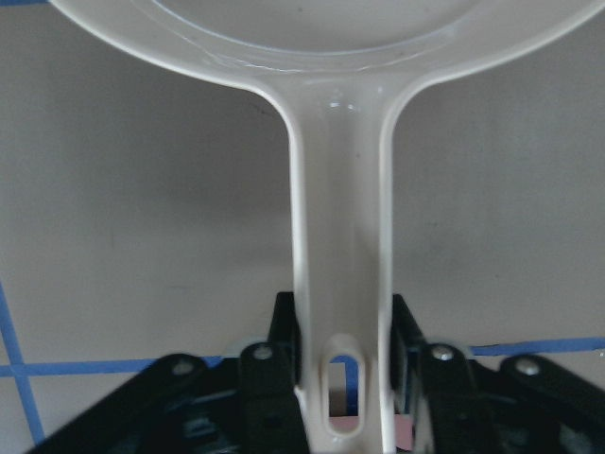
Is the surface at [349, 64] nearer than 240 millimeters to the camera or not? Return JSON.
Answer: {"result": true}
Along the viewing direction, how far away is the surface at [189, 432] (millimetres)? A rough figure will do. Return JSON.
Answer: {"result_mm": 100}
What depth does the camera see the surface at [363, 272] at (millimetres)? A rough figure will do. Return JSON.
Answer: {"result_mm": 143}
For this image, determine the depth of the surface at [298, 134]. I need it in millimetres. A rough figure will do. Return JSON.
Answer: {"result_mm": 131}
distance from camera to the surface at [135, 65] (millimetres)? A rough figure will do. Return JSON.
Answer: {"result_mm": 243}
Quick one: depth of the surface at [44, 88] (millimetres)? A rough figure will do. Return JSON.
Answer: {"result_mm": 242}
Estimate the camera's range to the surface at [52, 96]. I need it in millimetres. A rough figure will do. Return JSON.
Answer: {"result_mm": 243}
